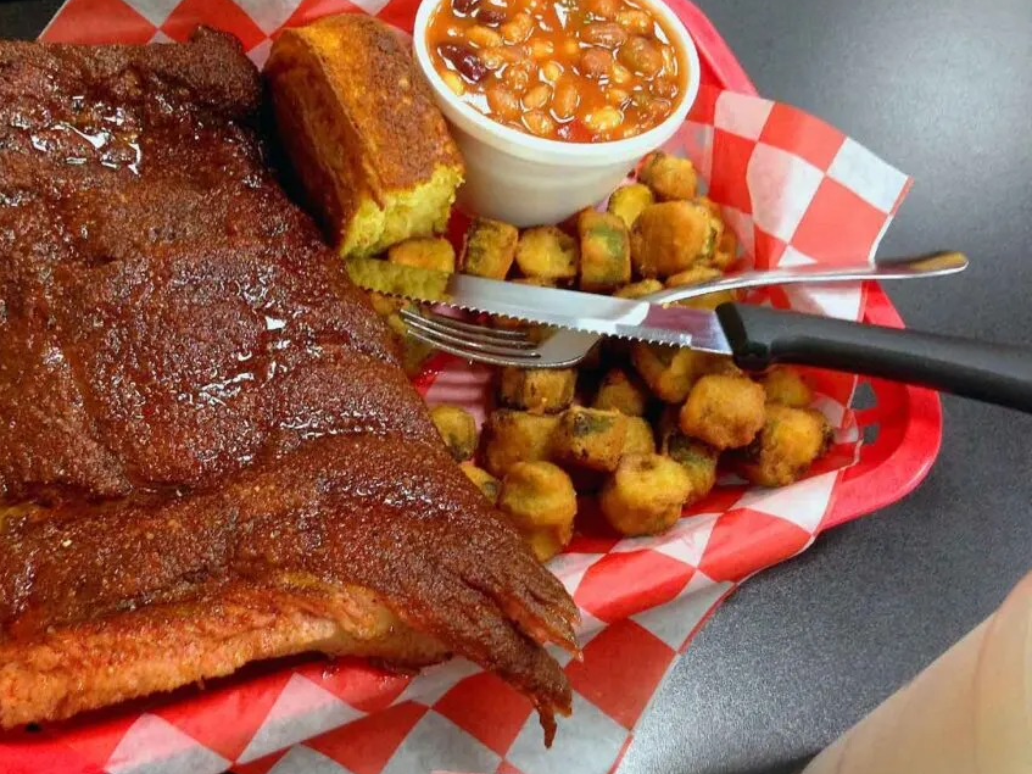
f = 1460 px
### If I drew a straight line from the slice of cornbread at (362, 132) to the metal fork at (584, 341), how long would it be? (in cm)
Roughly 8.9 cm in a straight line.

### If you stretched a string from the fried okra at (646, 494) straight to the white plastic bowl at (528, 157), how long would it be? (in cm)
Around 10.4 cm.

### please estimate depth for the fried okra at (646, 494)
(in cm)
About 39.6 cm.

